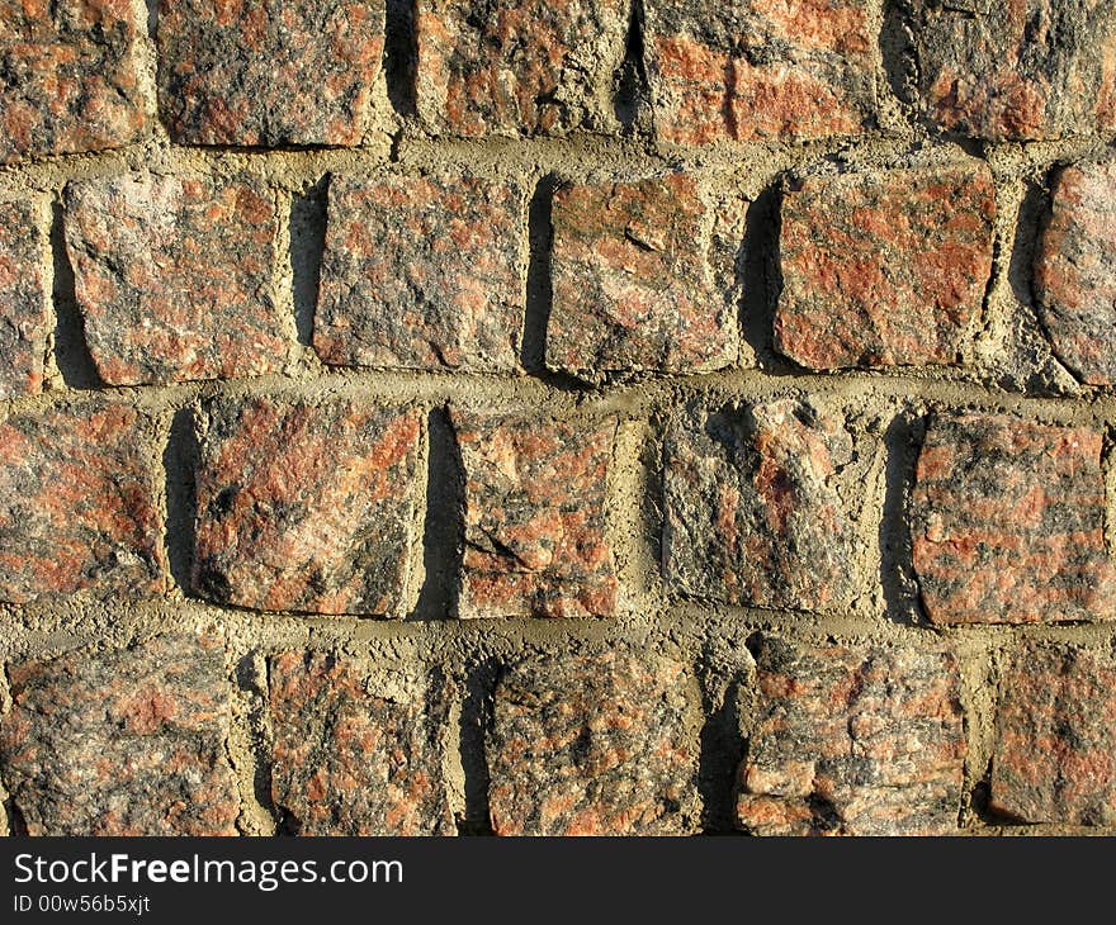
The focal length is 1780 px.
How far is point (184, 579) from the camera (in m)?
0.855
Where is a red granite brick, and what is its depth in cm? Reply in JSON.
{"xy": [307, 506], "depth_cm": 83.8}
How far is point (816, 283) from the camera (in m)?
0.829
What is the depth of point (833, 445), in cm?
84.0
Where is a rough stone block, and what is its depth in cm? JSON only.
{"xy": [854, 743], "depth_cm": 84.2}
